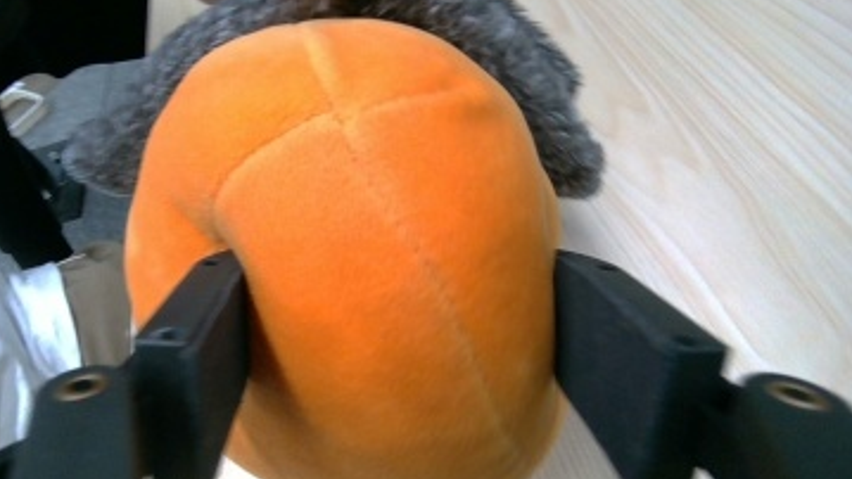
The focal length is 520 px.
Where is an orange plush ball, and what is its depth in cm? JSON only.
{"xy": [342, 164], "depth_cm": 8.1}
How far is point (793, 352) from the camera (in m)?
0.174
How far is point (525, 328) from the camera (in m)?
0.086
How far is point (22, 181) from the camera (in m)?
0.443
